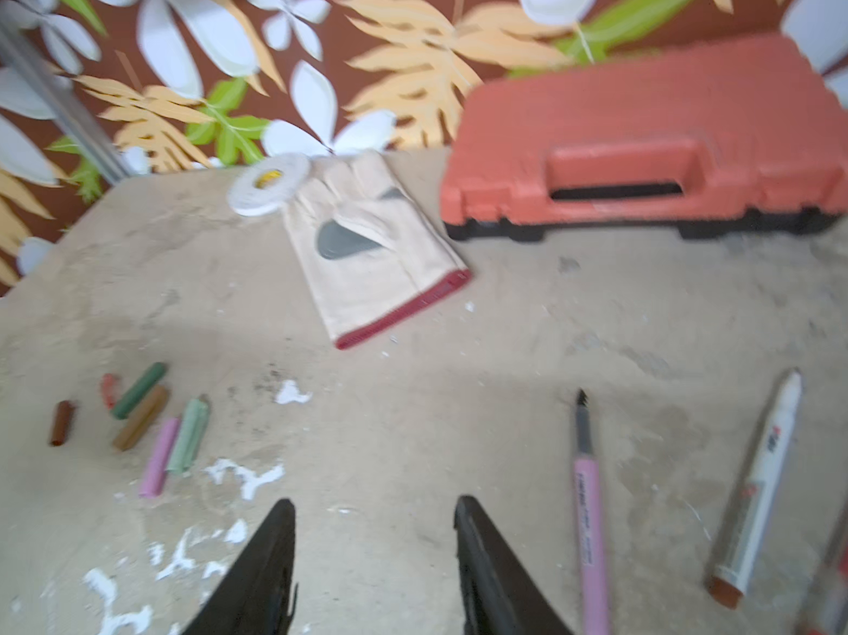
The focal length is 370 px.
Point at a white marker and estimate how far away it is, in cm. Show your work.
Pixel: (759, 482)
Endpoints: (722, 604), (795, 369)
Span in the image = √((795 − 722)² + (604 − 369)²) = 246 px
Real span ≈ 13.1 cm
Distance from the camera = focal length × real span / span in the image = 370 × 13.1 / 246 = 19.7 cm
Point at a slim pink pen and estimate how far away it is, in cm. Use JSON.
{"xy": [591, 527], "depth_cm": 19.7}
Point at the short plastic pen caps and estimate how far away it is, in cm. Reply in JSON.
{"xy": [140, 418], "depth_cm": 32.3}
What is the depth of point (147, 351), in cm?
38.8
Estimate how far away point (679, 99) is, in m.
0.291
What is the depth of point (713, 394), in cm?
21.8
